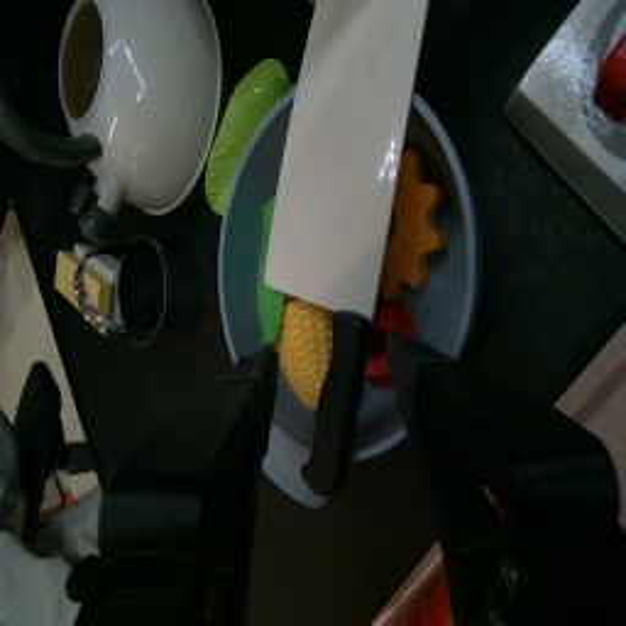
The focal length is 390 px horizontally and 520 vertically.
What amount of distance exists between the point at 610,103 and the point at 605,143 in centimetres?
3.9

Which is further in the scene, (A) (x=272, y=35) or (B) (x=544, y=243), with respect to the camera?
(A) (x=272, y=35)

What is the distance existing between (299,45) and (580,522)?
223mm

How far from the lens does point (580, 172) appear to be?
13.9 centimetres

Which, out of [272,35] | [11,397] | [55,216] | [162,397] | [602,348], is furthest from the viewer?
[11,397]

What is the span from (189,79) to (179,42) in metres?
0.016

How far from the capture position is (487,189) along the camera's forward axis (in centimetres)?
17.3

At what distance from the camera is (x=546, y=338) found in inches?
6.28

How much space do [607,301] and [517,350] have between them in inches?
1.39

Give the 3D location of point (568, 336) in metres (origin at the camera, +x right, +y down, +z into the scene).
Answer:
(0.103, 0.008, 0.155)

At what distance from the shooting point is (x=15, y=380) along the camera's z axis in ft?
6.768

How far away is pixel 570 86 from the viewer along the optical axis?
0.132 meters

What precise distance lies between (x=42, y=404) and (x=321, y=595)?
0.580 m

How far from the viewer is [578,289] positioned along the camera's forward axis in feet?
0.503

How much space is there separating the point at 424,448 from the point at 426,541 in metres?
0.088

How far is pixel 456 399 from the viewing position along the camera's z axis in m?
0.094

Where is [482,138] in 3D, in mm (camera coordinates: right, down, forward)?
(76, -59, 174)

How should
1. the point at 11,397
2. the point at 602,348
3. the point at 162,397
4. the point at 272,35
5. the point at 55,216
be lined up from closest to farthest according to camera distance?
the point at 602,348 < the point at 272,35 < the point at 162,397 < the point at 55,216 < the point at 11,397

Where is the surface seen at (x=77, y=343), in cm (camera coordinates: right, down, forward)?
(-23.5, 2.4, 37.6)

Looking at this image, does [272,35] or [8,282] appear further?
[8,282]

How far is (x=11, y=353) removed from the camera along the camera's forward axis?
6.920 ft

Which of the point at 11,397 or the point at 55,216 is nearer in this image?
the point at 55,216

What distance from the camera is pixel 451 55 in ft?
0.597
